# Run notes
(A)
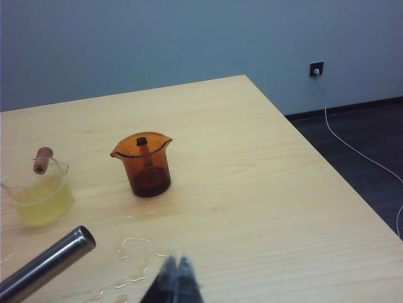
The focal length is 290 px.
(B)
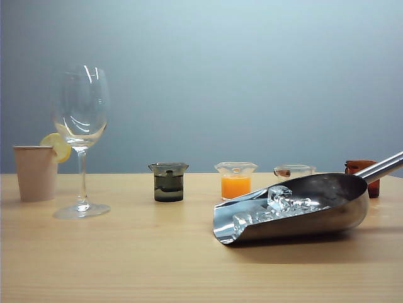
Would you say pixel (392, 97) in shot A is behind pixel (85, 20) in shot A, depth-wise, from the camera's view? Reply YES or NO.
YES

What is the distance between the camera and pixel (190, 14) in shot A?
That's 1.66 metres.

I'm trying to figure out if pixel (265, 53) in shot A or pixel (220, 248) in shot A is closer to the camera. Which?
Pixel (220, 248) in shot A, it seems.

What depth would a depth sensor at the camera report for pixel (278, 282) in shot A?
Maybe 0.23 metres.

